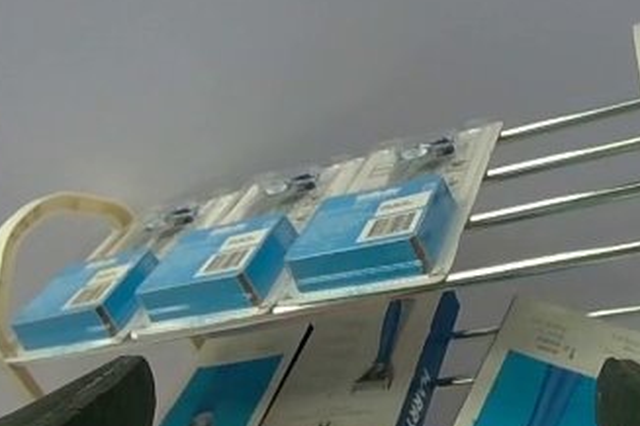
camera-to-blue box @ [384, 233] distance - 40.4 cm
